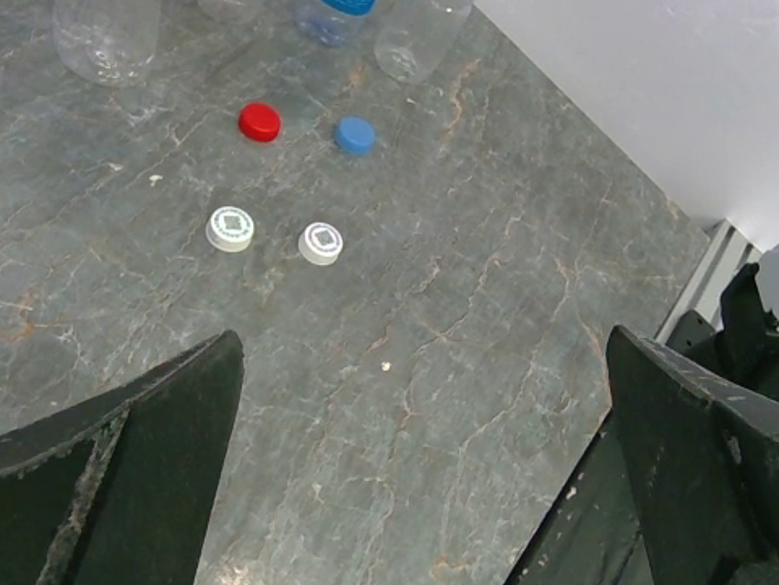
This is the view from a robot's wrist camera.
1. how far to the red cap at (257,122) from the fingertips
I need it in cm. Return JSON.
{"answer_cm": 38.9}
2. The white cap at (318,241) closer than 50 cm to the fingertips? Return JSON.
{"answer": true}
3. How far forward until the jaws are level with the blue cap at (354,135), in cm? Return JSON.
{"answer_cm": 34.6}
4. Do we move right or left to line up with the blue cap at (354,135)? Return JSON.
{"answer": "left"}
